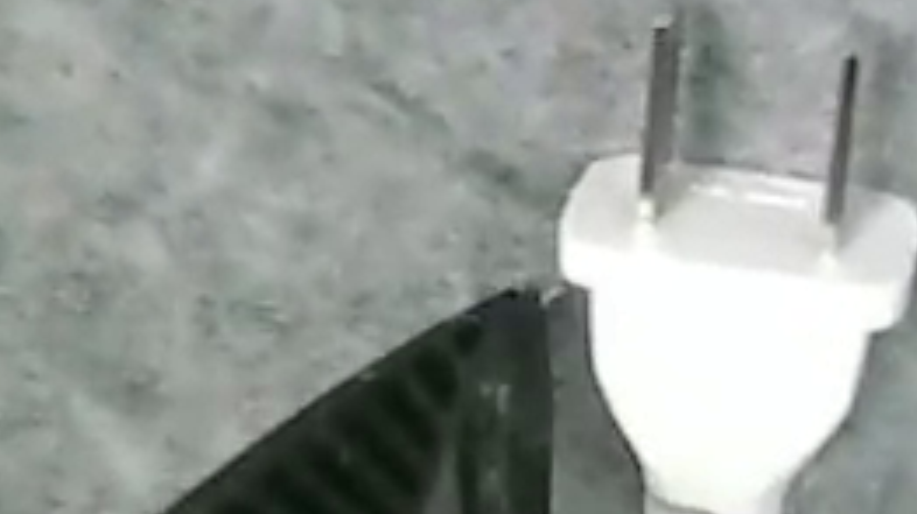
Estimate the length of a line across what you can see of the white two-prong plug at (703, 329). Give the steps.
Real size ≈ 2.5 cm
Edges: (556, 263), (853, 397)
Size in the image = √((853 − 556)² + (397 − 263)²) = 326 px
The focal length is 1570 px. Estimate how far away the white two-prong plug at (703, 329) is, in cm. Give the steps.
Depth = focal length × real size ÷ size in the image = 1570 × 2.5 ÷ 326 = 12.0 cm
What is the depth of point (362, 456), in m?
0.107
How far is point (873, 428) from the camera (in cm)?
13.2
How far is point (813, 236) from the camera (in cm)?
12.2
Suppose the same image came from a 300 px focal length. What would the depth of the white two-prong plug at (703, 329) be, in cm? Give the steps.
Depth = focal length × real size ÷ size in the image = 300 × 2.5 ÷ 326 = 2.3 cm
